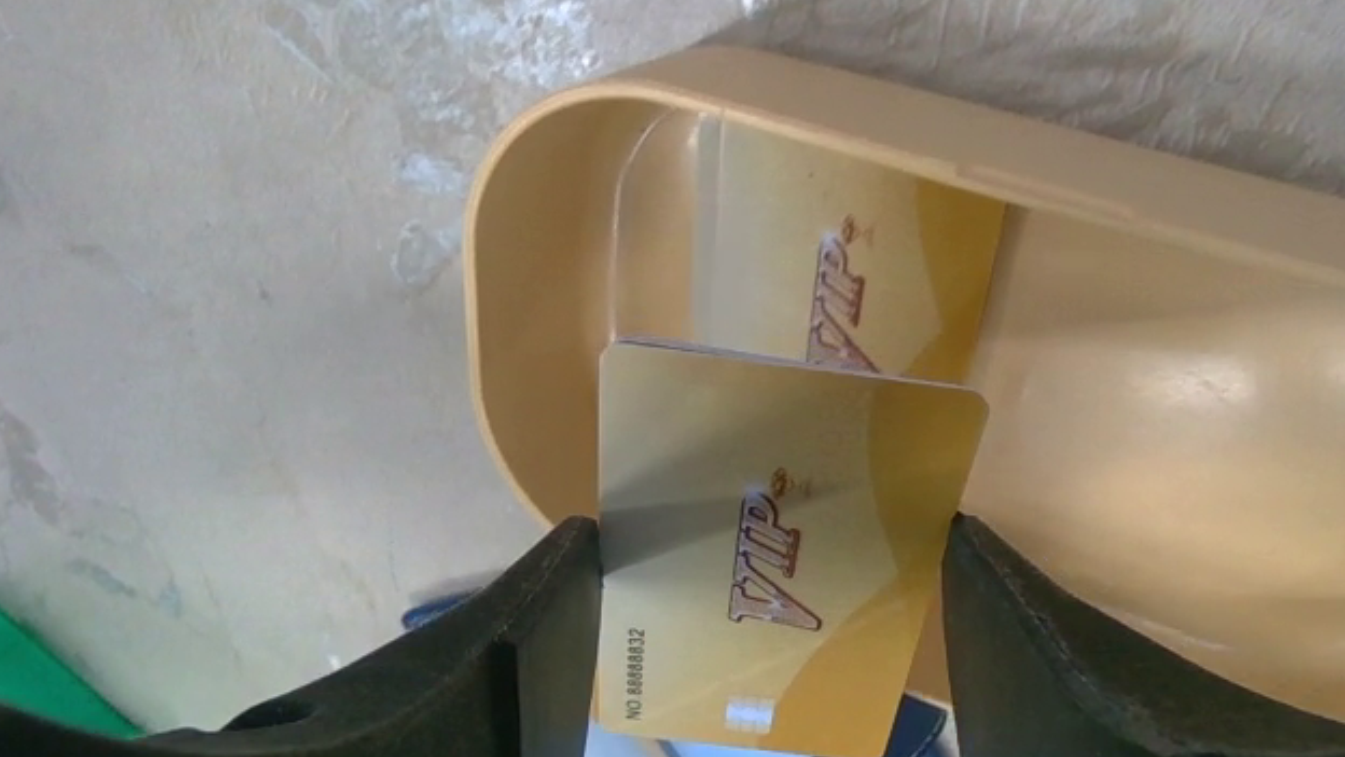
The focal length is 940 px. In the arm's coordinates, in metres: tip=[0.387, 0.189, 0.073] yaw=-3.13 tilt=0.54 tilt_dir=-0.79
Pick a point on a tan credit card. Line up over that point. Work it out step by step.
Tan credit card: pixel (783, 464)
Going straight down, the gripper lands at: (774, 533)
Offset right in the picture ≈ 0.004 m
Offset up in the picture ≈ 0.018 m
Picture right, in the arm's axes = (cos(yaw), sin(yaw)) = (cos(-3.13), sin(-3.13)) = (-1.000, -0.012)
Picture up, in the arm's axes = (-sin(yaw), cos(yaw)) = (0.012, -1.000)
Move = offset right × picture right + offset up × picture up = 0.004 × (-1.000, -0.012) + 0.018 × (0.012, -1.000) = (-0.004, -0.018) m
Target = tip + move = (0.387, 0.189) + (-0.004, -0.018) = (0.383, 0.171) m
Length of the move = √((-0.004)² + (-0.018)²) = 0.018 m
Lined up already (within 0.02 m)? 0.018 < 0.02, so yes
